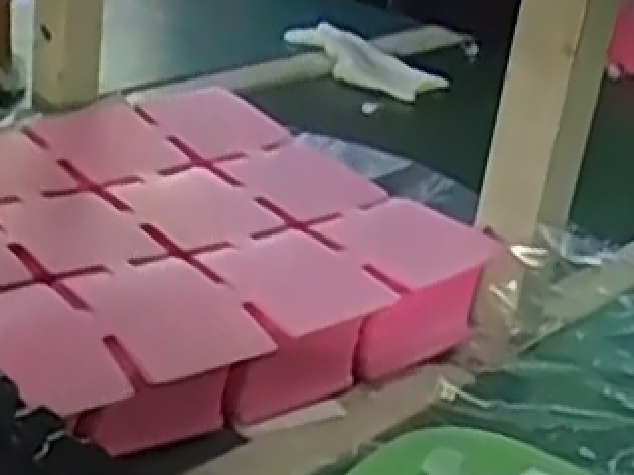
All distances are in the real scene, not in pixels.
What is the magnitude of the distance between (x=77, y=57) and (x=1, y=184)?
292mm

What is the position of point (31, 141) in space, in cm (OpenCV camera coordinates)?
(-19.4, -6.5, 81.9)

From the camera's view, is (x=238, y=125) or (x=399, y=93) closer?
(x=238, y=125)

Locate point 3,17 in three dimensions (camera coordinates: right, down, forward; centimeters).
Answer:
(-28.6, -20.1, 110.1)

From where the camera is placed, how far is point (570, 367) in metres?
0.690

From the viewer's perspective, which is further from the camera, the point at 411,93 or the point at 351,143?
the point at 411,93

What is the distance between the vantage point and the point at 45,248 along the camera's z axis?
0.669 metres

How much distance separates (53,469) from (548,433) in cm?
32.2

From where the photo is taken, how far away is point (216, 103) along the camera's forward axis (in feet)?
2.945

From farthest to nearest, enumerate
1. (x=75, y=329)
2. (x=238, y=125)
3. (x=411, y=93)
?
(x=411, y=93)
(x=238, y=125)
(x=75, y=329)

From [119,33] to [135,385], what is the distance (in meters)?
1.071

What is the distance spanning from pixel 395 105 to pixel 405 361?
0.547 meters

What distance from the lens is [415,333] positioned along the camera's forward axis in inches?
26.96

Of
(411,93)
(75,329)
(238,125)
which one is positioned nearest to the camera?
(75,329)

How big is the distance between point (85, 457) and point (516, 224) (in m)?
0.457

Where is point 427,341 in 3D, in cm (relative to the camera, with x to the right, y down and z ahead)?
(6.4, 6.0, 70.1)

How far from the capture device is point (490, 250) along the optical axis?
0.694m

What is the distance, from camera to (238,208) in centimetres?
75.9

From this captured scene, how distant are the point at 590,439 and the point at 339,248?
17.6 centimetres

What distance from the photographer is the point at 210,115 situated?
899 mm

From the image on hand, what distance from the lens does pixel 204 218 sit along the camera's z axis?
754 millimetres

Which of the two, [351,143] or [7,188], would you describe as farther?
[351,143]

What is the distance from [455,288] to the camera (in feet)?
2.214
